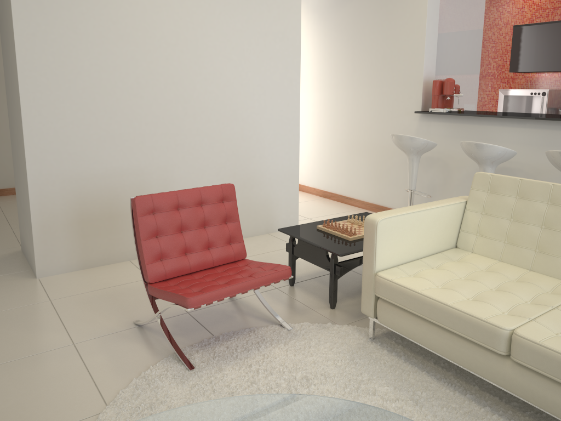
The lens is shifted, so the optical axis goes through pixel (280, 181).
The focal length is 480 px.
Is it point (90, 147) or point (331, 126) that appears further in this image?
point (331, 126)

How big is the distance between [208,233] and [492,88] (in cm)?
629

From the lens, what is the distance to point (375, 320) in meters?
2.75

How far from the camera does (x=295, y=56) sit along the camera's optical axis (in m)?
4.73

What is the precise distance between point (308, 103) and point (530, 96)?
10.2 feet

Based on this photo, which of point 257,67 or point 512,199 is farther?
point 257,67

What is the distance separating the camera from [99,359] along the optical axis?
259 centimetres

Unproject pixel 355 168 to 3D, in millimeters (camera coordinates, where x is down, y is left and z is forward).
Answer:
(-163, -927, 5969)

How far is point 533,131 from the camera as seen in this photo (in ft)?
13.5

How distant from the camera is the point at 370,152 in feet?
18.8

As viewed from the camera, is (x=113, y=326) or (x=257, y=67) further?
(x=257, y=67)

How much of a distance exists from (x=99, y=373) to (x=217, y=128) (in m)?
2.42

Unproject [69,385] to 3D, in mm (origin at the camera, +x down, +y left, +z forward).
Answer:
(993, 1029, 2370)

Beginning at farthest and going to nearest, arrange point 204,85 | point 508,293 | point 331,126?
point 331,126 > point 204,85 > point 508,293

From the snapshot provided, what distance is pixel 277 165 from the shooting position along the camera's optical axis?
481 centimetres

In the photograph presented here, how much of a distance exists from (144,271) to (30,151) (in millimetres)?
1477

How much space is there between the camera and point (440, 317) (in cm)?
231

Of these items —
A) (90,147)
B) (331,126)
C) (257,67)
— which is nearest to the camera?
(90,147)

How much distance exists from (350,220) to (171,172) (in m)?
1.60

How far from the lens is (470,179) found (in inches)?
184

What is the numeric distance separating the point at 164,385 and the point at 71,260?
1.85m

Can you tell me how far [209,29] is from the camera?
417 cm

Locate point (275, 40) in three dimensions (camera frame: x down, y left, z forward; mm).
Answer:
(-1333, 49, 4571)
